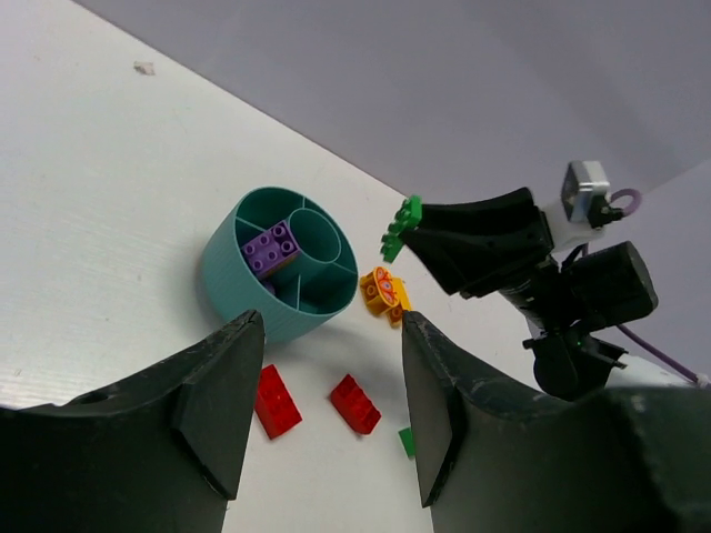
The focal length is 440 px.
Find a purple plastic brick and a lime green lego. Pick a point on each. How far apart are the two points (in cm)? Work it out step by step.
Purple plastic brick: at (272, 249), depth ~ 38.6 cm
Lime green lego: at (408, 217), depth ~ 38.6 cm
Offset in the image plane ~ 12.3 cm
Depth offset = 38.6 - 38.6 = 0.0 cm
Straight-line distance = sqrt(offset in the image plane**2 + depth offset**2) = sqrt(12.3**2 + 0.0**2) = 12.3 cm
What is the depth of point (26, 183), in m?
0.385
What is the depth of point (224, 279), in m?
0.399
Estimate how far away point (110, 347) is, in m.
0.365
